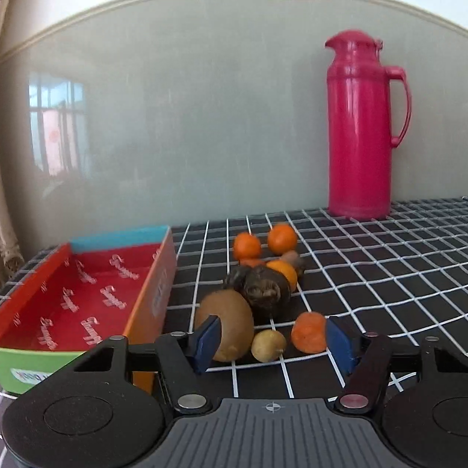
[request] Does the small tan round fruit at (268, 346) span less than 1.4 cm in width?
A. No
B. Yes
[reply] A. No
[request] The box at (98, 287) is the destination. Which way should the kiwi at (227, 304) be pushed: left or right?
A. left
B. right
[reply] A. left
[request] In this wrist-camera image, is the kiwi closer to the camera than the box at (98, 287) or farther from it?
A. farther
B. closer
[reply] B. closer
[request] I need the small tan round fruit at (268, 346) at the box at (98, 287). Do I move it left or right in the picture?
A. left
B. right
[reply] A. left
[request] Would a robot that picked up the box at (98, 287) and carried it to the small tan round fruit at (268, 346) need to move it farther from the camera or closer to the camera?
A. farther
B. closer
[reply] B. closer
